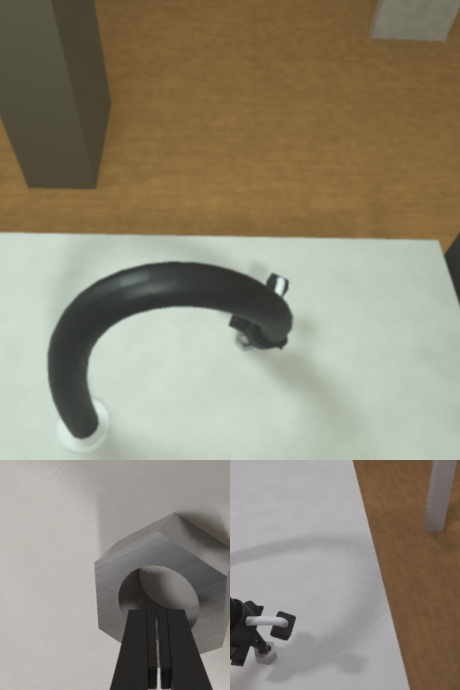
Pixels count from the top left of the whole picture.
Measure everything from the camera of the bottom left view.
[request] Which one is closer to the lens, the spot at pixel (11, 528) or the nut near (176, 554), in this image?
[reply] nut near (176, 554)
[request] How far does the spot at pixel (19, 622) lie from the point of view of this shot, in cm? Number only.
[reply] 17.1
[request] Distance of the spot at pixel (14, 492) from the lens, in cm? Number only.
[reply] 14.8
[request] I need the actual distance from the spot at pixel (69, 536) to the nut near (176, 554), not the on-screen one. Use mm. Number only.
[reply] 48
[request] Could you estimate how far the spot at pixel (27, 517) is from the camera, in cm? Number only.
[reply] 15.1
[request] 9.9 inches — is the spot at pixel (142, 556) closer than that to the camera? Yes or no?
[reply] Yes
